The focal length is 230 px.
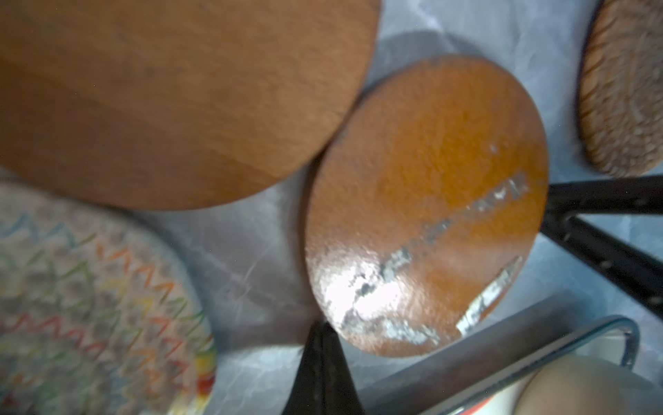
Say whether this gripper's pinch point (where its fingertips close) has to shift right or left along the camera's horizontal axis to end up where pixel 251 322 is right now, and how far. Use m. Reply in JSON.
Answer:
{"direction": "left", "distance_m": 0.026}

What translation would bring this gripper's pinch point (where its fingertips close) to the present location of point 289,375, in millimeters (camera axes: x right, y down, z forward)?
(-14, 17, 4)

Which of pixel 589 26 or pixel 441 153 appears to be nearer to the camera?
pixel 441 153

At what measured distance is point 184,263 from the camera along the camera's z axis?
0.075 metres

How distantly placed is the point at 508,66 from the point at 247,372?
0.155 m

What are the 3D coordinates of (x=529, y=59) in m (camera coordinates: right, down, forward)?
(0.085, -0.055, 0.095)

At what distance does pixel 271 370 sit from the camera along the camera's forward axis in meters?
0.095

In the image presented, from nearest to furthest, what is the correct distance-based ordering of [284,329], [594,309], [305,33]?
[305,33] < [284,329] < [594,309]

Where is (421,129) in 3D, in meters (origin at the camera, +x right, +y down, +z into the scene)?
(0.032, -0.022, 0.075)

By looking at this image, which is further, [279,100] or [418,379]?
[418,379]

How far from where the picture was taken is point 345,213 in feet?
0.244

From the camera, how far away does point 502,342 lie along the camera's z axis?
13.8 cm

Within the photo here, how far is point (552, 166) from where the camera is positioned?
115 mm

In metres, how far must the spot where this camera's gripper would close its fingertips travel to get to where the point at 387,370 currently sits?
0.047

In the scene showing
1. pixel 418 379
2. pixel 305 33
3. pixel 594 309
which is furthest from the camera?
pixel 594 309

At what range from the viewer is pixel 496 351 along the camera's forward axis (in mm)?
138

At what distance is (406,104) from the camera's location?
72mm

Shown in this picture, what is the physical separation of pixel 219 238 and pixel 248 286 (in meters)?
0.020

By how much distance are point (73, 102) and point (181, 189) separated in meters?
0.026

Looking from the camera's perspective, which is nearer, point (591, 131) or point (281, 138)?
point (281, 138)

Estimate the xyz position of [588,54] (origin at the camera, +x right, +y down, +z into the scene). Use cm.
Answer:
(11.5, -6.0, 10.0)

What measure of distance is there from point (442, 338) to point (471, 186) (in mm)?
62

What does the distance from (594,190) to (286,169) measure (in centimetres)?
12.4

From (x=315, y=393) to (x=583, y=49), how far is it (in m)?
0.165

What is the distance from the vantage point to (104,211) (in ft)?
0.199

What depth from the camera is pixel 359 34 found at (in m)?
0.064

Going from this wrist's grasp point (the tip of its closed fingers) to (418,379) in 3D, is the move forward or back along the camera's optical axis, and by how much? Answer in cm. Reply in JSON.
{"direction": "forward", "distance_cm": 2.8}
